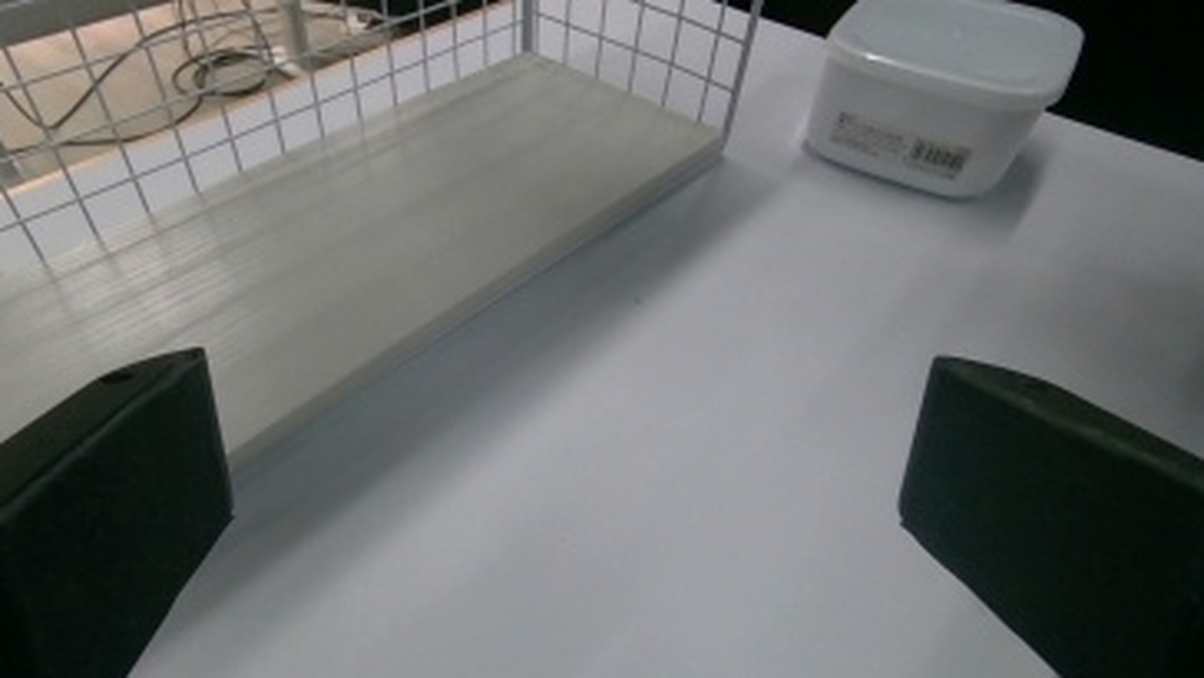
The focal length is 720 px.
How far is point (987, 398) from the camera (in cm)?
7.9
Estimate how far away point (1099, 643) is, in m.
0.069
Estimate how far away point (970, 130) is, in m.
0.351
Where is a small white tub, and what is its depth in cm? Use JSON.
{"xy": [944, 90], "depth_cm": 34.6}
